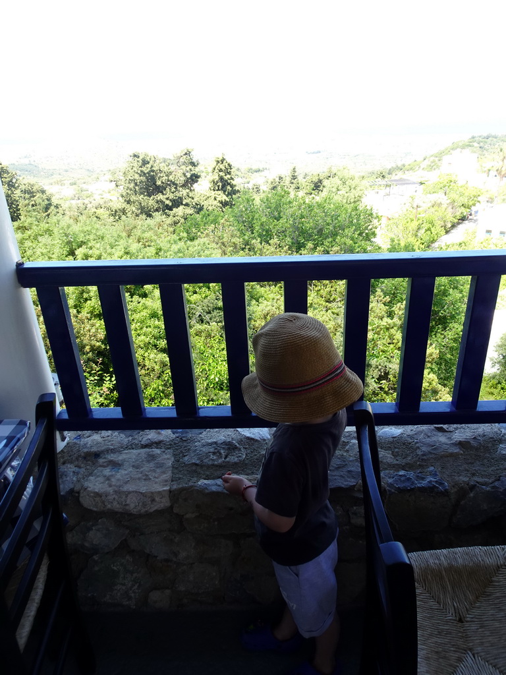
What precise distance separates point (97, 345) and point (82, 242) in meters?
7.04

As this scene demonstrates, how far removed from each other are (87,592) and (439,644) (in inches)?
44.7

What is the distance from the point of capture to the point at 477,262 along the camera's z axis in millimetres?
1460

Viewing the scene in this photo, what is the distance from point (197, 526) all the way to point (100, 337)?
17.1m

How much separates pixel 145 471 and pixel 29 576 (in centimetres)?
69

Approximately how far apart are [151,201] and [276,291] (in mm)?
9419

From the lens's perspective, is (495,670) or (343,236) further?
(343,236)

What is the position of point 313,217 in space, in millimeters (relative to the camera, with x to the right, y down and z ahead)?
(2923, -5766, 23531)

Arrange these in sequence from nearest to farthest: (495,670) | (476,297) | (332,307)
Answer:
(495,670), (476,297), (332,307)

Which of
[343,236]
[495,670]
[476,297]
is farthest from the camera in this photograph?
[343,236]

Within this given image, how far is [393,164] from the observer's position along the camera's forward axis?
95.0 ft

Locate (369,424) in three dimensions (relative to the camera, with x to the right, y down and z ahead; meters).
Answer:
(0.26, 0.19, 1.08)

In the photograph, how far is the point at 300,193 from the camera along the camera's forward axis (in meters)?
25.8

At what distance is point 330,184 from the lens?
26047 millimetres

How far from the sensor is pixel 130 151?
85.8 ft

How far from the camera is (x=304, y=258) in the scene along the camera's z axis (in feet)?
4.86

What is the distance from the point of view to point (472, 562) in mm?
1063

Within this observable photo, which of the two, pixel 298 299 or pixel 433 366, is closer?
pixel 298 299

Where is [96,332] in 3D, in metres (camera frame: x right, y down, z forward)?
(-5.62, -0.18, 17.62)

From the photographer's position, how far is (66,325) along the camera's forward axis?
1.64 m

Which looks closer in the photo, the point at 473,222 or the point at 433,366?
the point at 433,366

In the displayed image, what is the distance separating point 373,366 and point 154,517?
17.1m

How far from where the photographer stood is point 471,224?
25.6 meters
